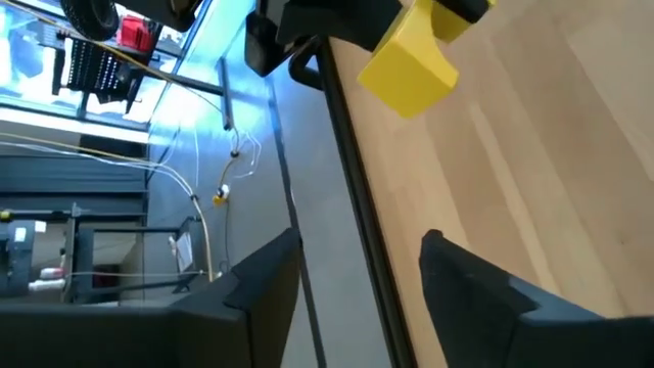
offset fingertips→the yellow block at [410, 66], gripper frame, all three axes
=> 2.1 cm to the right; 5.6 cm up; 3.8 cm forward
